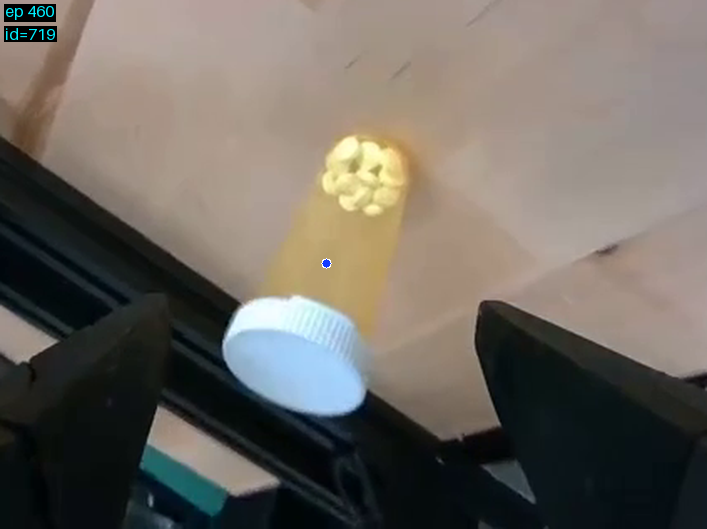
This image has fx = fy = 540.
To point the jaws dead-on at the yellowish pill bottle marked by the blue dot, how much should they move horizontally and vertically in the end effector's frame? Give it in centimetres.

Left by 0.1 centimetres, up by 1.3 centimetres

